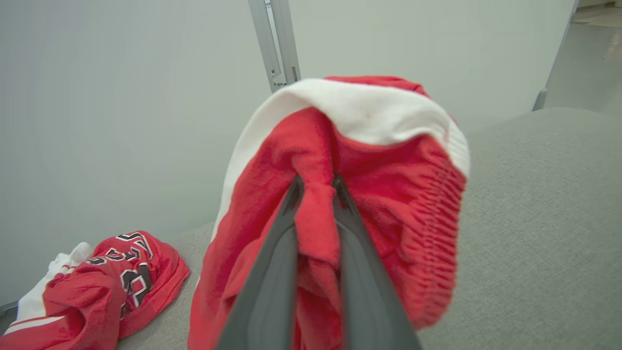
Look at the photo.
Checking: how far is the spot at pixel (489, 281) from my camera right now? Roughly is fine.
about 0.23 metres
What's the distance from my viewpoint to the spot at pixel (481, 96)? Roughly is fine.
about 0.75 metres
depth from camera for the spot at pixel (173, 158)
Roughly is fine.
about 0.58 metres
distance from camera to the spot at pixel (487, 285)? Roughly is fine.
about 0.23 metres
